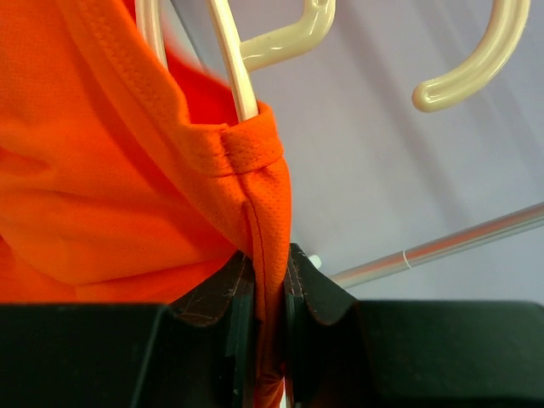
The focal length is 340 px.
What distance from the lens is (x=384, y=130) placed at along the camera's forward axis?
0.553 m

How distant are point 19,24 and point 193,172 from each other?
0.105 metres

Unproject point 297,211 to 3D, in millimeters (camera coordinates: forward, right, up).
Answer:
(677, 58, -17)

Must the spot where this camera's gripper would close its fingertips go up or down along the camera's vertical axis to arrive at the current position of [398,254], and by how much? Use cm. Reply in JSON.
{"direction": "down", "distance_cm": 4.2}

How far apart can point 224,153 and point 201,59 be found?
25.55 inches

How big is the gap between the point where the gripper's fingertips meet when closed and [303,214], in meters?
0.528

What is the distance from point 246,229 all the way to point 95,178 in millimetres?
85

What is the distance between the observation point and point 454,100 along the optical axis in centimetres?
10.3

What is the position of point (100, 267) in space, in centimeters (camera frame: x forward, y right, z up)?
(16.1, -8.1, -3.1)

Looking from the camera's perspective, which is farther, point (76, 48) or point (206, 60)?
point (206, 60)

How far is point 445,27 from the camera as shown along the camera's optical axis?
473 millimetres

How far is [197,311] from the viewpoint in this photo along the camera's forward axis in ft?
0.238

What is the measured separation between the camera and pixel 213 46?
25.88 inches

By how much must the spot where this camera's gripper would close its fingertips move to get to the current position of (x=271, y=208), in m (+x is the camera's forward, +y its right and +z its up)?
(-0.053, 0.001, 0.019)

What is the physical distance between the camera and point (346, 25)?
0.534 meters

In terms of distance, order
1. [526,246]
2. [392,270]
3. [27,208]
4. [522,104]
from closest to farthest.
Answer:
[27,208]
[392,270]
[522,104]
[526,246]

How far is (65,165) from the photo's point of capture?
0.146 meters

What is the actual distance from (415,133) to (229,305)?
53.6 centimetres

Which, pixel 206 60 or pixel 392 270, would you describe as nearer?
pixel 392 270

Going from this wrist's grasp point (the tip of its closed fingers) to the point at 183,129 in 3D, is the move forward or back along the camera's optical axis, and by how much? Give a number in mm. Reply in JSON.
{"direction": "back", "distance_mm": 48}

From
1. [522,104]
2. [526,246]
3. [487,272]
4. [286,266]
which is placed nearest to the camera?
[286,266]

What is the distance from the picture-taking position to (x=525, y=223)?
1.073 ft

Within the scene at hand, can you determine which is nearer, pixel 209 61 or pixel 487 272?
pixel 487 272

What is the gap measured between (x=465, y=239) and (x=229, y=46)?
13.87 inches

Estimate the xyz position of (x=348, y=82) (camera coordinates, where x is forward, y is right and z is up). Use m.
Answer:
(0.559, 0.132, 0.201)

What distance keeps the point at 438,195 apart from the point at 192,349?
57.4 cm

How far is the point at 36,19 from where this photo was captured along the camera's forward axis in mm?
134
